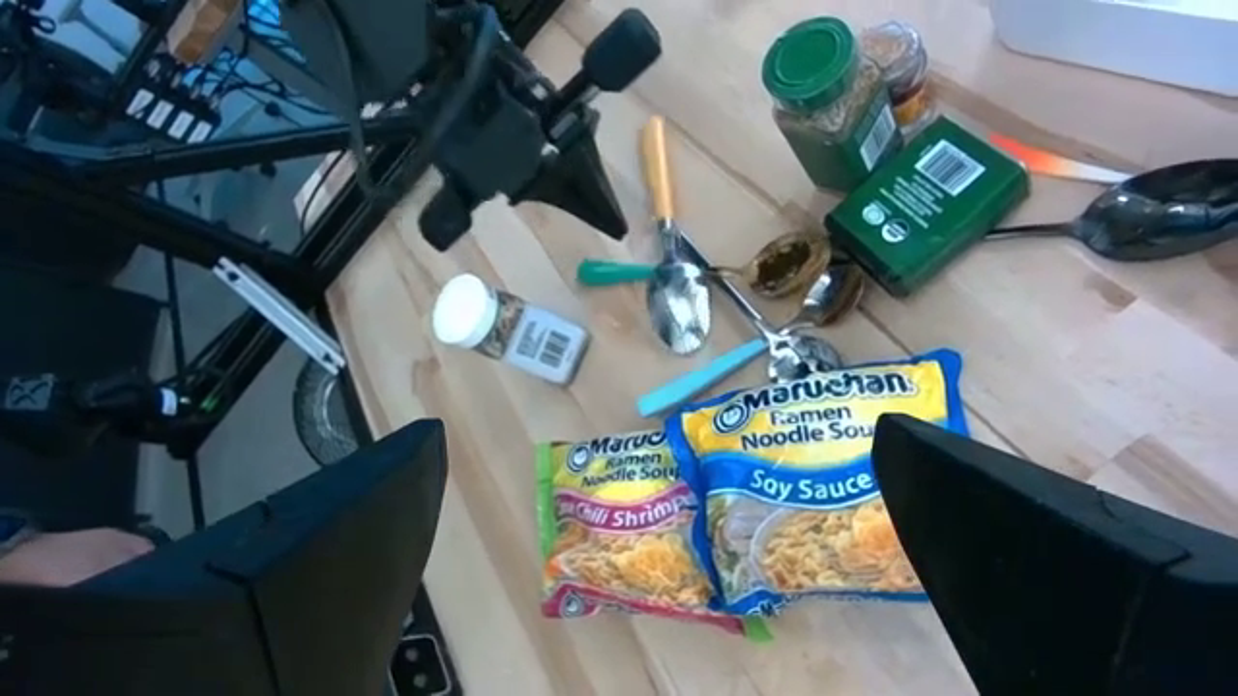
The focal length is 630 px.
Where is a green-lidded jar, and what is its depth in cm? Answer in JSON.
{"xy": [823, 80], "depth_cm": 28.8}
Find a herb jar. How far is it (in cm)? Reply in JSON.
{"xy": [892, 41], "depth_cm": 32.8}
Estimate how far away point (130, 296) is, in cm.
305.7
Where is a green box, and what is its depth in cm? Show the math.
Position in the image: (943, 192)
Edges: (891, 160), (967, 248)
Size in pixels = sqrt((967 - 891)**2 + (248 - 160)**2) = 116 px
Real size ~ 6.1 cm
Depth = focal length * real size / size in pixels = 630 * 6.1 / 116 = 33.1 cm
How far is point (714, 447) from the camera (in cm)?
31.6
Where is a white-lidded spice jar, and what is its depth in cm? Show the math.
Position in the image: (488, 321)
Edges: (498, 358), (519, 300)
Size in pixels = sqrt((519 - 498)**2 + (358 - 300)**2) = 62 px
Real size ~ 3.9 cm
Depth = focal length * real size / size in pixels = 630 * 3.9 / 62 = 39.6 cm
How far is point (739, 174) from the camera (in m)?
0.43
